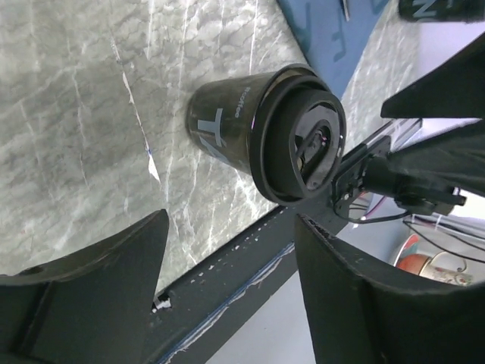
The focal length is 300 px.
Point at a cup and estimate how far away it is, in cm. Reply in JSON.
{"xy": [273, 125], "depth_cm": 17.6}
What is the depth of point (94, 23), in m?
0.188
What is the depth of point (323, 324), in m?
0.093
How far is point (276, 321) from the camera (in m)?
0.439
